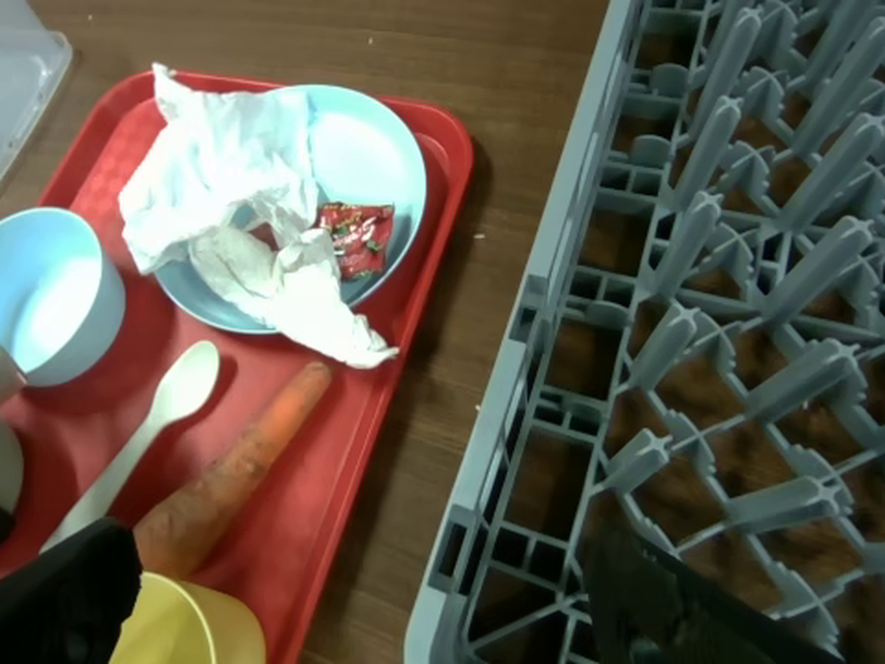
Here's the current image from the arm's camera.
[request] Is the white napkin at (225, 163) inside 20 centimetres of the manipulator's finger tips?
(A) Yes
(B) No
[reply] B
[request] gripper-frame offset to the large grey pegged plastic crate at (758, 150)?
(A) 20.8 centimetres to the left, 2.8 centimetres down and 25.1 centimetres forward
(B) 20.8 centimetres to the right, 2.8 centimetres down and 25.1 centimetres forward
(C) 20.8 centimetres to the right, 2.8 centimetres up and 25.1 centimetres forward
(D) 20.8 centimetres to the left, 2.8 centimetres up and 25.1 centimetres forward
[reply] C
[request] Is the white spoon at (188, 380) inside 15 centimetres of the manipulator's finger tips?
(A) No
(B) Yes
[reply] A
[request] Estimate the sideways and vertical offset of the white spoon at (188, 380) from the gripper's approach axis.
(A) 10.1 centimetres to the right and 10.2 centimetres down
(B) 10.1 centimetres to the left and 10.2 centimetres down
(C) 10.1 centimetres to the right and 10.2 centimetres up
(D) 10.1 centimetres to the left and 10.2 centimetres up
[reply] B
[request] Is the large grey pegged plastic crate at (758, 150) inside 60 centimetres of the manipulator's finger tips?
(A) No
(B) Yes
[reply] B
